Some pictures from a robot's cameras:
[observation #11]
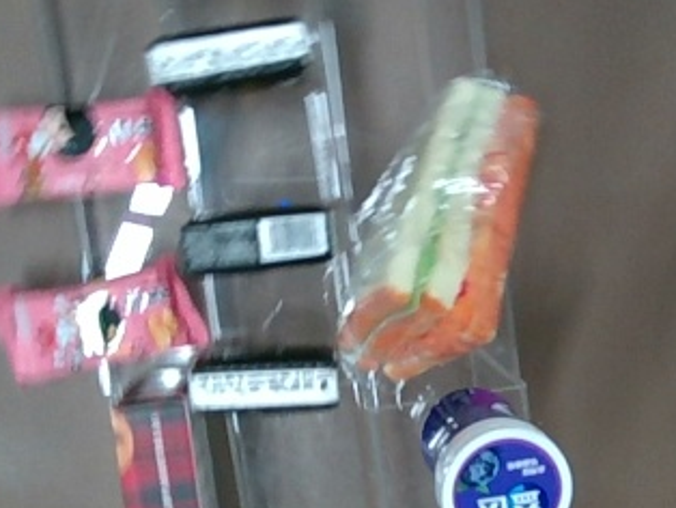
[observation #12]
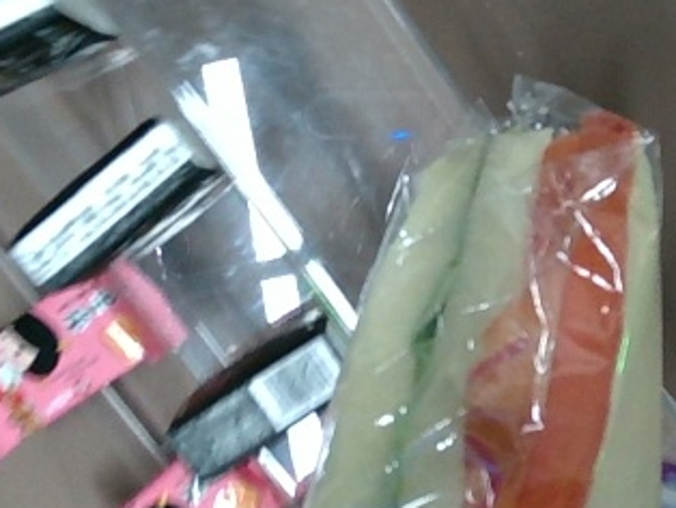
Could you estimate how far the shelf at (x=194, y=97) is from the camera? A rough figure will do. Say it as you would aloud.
eleven inches
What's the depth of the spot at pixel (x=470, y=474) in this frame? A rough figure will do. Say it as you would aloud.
five inches
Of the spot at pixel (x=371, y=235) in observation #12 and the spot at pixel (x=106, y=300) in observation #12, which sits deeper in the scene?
the spot at pixel (x=106, y=300) in observation #12
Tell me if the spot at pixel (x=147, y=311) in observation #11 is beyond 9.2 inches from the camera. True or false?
true
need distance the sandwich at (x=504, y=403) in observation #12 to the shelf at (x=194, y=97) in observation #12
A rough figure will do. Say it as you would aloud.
seven inches
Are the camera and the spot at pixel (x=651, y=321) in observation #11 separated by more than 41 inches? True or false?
false
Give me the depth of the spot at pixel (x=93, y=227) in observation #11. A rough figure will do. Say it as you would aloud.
twenty-two inches
